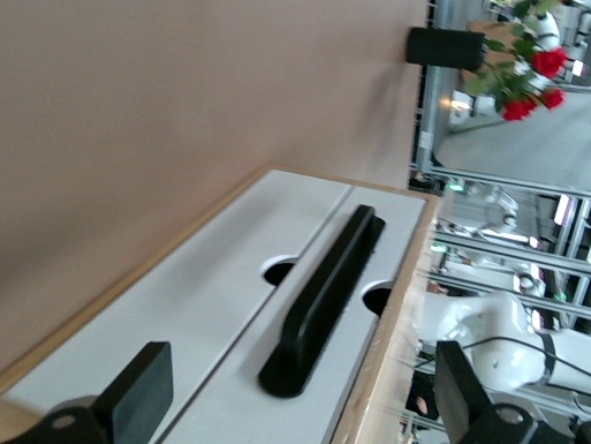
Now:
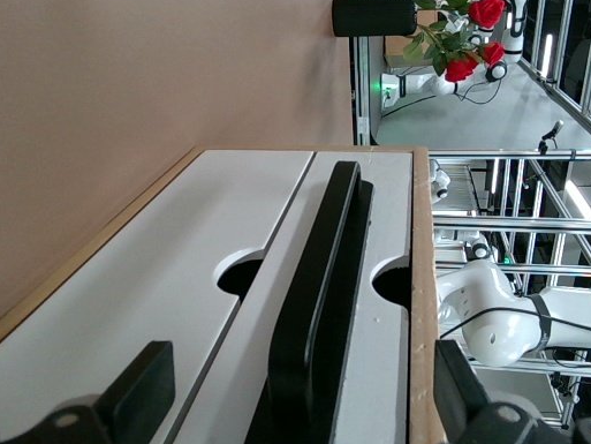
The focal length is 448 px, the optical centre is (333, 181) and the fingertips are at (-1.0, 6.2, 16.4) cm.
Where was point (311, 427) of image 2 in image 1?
[298, 371]
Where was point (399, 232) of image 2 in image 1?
[393, 263]
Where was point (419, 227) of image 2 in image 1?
[408, 262]
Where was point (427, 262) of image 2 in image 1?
[403, 289]
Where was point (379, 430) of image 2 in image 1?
[336, 382]
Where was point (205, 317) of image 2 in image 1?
[250, 296]
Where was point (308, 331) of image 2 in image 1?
[305, 316]
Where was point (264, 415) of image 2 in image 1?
[274, 358]
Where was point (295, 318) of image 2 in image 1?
[300, 308]
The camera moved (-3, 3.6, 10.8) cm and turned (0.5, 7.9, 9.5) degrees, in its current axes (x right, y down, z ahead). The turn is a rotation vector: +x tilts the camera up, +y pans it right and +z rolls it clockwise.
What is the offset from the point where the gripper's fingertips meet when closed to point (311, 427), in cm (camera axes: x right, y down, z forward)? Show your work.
In image 1: (298, 371)
Lens distortion: small
Corrected for the turn = (298, 371) rotated by (-0.5, -7.9, -9.5) degrees = (268, 387)
Disparity in x = 268 - 311 = -43 px
Pixels from centre = 268 - 333 = -65 px
Depth = (focal length * move right - pixels from centre * move ahead) / disparity = (448 * (-3) - (-65) * 10.8) / (-43) = (-1344 - (-702)) / (-43) = -642 / (-43) = 14.9 cm
Right of the camera = (x - centre x) * depth / focal length = (311 - 333) * 14.9 / 448 = -0.7 cm
Down from the camera = (y - centre y) * depth / focal length = (427 - 181) * 14.9 / 448 = 8.2 cm
From the fingertips = (right, down, depth) - fingertips = (-0.7, 8.2, 14.9) - (-1.0, 6.2, 16.4) = (0.3, 2.0, -1.5) cm
Between the fingers? no
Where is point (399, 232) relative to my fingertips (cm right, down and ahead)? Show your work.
In image 1: (393, 263)
Lens distortion: small
Corrected for the turn = (393, 263) rotated by (-0.5, -7.9, -9.5) degrees = (344, 260)
Disparity in x = 344 - 399 = -55 px
Pixels from centre = 344 - 333 = 11 px
Depth = (focal length * move right - pixels from centre * move ahead) / disparity = (448 * (-3) - 11 * 10.8) / (-55) = (-1344 - 118.8) / (-55) = -1462.8 / (-55) = 26.6 cm
Right of the camera = (x - centre x) * depth / focal length = (399 - 333) * 26.6 / 448 = 3.9 cm
Down from the camera = (y - centre y) * depth / focal length = (232 - 181) * 26.6 / 448 = 3.0 cm
From the fingertips = (right, down, depth) - fingertips = (3.9, 3.0, 26.6) - (-1.0, 6.2, 16.4) = (4.9, -3.2, 10.2) cm
Between the fingers? no
